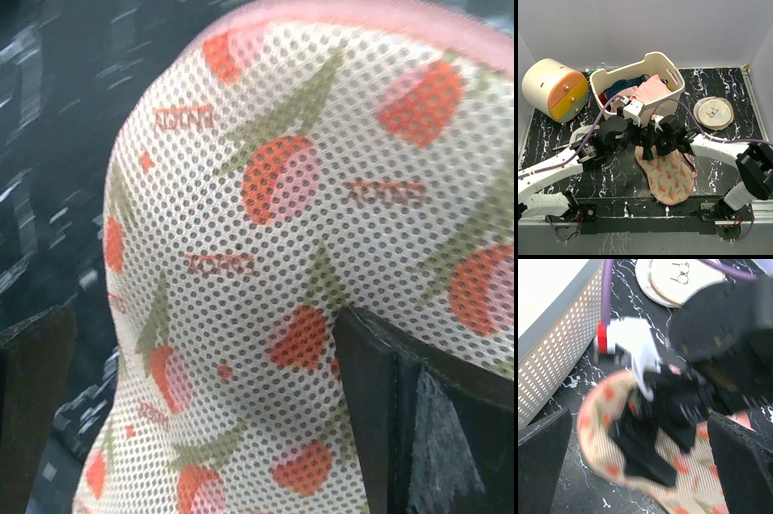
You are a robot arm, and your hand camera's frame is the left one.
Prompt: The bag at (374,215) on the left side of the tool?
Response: no

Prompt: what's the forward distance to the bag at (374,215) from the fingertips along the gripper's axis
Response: ~1.4 cm

